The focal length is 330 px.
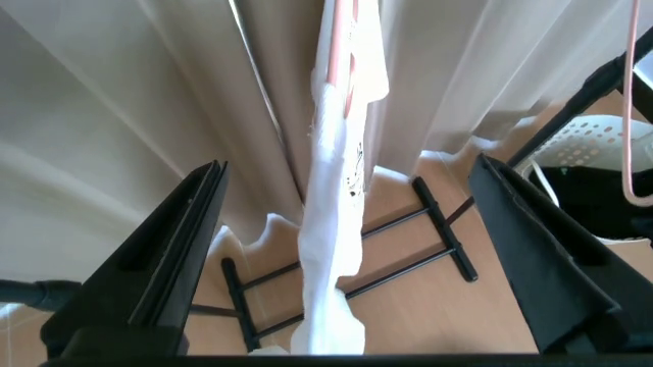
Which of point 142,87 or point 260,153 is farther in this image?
point 260,153

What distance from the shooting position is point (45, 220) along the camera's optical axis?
2.034ft

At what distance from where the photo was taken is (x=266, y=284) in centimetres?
115.7

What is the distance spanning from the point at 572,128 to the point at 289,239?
3.262 feet

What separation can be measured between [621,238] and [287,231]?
0.985 m

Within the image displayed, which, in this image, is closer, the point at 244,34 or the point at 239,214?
the point at 244,34

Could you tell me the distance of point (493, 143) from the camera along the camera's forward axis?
1.306 m

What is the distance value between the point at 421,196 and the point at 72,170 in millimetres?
1041

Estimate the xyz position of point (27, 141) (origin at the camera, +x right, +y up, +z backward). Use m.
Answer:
(-0.416, 0.060, -0.454)

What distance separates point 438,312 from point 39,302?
1.051m

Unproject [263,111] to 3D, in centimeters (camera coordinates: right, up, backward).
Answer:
(-11.1, 13.0, -59.2)

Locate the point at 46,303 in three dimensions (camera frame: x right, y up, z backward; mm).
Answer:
(-279, -119, -326)

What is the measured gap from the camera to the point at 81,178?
0.566 meters

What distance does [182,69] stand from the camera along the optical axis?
503 millimetres

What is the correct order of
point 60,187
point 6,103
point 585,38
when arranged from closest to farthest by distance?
point 6,103 → point 60,187 → point 585,38

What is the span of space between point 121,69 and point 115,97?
48 millimetres

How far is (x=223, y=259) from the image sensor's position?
1.191 m

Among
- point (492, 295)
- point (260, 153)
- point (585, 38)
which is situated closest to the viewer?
point (260, 153)

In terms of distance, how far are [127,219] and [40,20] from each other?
19.70 inches

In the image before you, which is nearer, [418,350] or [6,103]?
[6,103]

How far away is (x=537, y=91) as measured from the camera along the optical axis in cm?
106.6

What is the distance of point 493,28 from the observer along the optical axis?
71.9 cm

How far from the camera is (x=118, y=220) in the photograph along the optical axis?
0.730 metres
